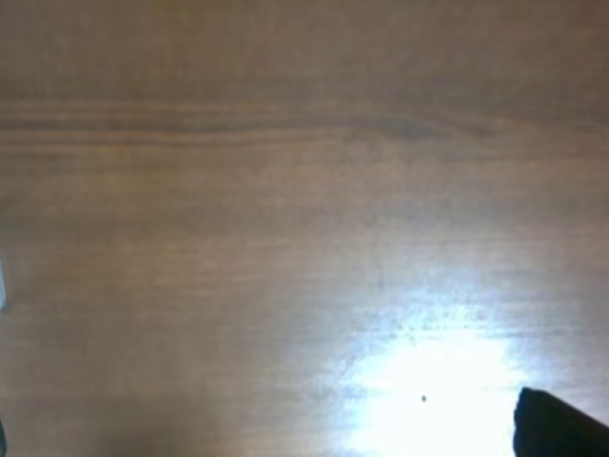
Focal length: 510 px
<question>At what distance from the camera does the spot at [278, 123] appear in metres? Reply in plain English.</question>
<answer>Looks like 0.34 m.</answer>
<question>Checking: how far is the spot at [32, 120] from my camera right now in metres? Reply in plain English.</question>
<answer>About 0.31 m from the camera.</answer>
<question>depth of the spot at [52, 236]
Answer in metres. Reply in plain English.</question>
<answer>Somewhere near 0.33 m.</answer>
